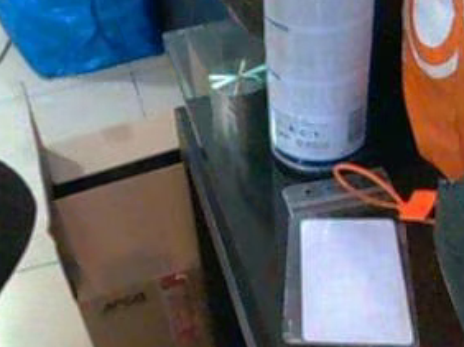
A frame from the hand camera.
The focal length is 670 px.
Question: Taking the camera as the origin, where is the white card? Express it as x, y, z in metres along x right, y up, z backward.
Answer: (0.089, -0.068, -0.341)

